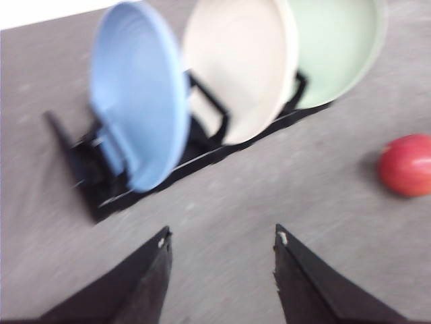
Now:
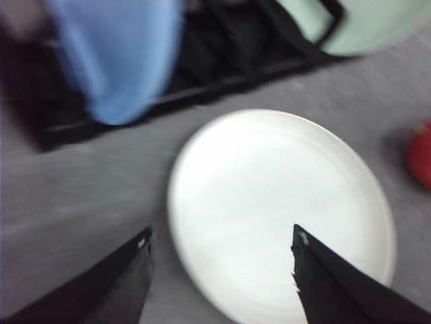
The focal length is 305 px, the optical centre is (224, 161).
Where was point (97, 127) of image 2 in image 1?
[135, 195]
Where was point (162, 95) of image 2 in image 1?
[179, 163]
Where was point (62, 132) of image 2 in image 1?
[110, 203]
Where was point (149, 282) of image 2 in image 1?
on the gripper
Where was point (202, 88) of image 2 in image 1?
[207, 152]
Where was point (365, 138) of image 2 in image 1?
[345, 166]
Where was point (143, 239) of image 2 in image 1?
on the gripper
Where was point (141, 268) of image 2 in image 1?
on the gripper
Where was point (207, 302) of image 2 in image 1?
[241, 317]
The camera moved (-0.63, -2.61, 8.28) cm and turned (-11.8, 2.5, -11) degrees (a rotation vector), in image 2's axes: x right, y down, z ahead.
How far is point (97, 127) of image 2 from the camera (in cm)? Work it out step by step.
Match in image 1: (135, 195)
Lens distortion: small
With the camera's turn undone = (135, 195) rotated by (11.8, -2.5, 11) degrees = (121, 113)
Disparity in x = 121 − 97 = 24 px
Pixels from centre = 121 − 224 = -103 px
Depth = (focal length × move right − pixels from centre × move ahead) / disparity = (305 × (-0.63) − (-103) × 8.28) / 24 = (-192.15 − (-852.84)) / 24 = 660.69 / 24 = 27.5 cm
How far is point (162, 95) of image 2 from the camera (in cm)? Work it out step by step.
Match in image 1: (179, 163)
Lens distortion: small
With the camera's turn undone = (179, 163) rotated by (11.8, -2.5, 11) degrees = (171, 89)
Disparity in x = 171 − 162 = 9 px, too small to triangulate
Depth ≈ 30.4 cm
